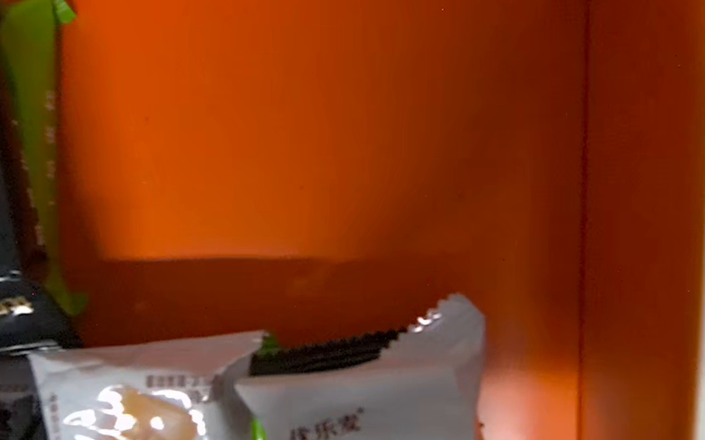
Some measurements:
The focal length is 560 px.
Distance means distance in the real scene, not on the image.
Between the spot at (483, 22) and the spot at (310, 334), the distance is 8.3 cm.
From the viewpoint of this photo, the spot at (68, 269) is 14.9 cm away.
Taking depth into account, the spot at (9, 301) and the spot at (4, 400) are 3.0 cm apart.
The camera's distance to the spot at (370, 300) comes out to 14.4 cm.
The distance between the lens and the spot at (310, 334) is 14.6 cm.
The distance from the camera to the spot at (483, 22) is 13.5 cm.
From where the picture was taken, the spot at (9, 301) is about 12.3 cm away.
